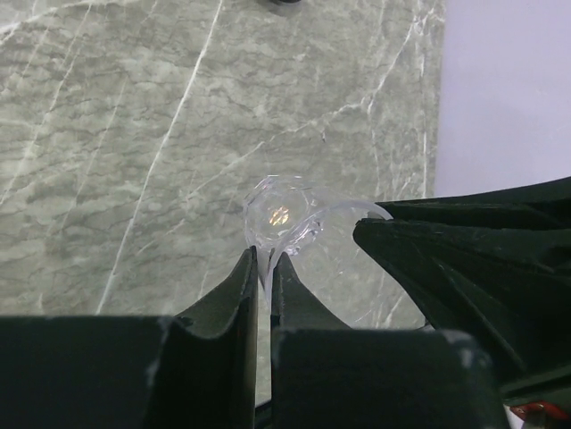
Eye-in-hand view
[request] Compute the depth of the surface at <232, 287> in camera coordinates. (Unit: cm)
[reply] around 10.1 centimetres
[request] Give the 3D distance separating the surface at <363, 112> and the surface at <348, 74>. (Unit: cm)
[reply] around 4.8 centimetres
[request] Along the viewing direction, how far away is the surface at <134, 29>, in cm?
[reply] around 24.9 centimetres
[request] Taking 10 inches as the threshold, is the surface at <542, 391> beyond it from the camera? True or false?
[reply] false
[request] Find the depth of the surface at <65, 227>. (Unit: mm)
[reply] around 232 millimetres
